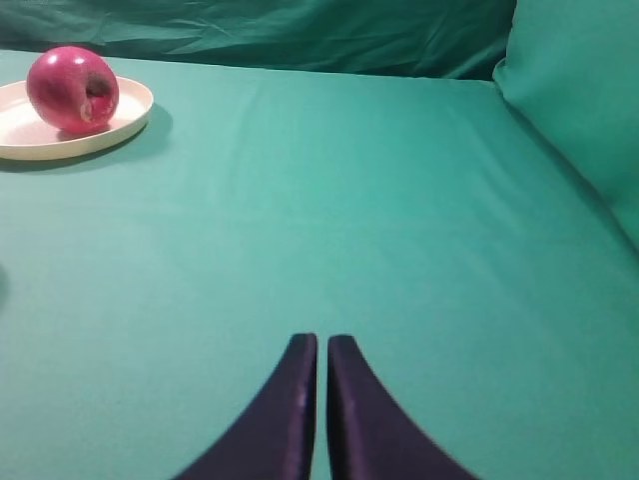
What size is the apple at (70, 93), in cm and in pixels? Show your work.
Physical size ≈ 7.8 cm
Edge pixels: (54, 126), (91, 52)
Size in the image = √((91 - 54)² + (126 - 52)²) = 83 px
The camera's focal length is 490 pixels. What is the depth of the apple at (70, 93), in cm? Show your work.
Depth = focal length × physical size / size in the image = 490 × 7.8 / 83 = 46.0 cm
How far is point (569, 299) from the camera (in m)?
0.34
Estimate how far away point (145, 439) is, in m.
0.25
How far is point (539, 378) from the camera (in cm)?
28.5
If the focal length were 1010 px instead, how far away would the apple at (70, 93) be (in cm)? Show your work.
Depth = focal length × physical size / size in the image = 1010 × 7.8 / 83 = 94.9 cm
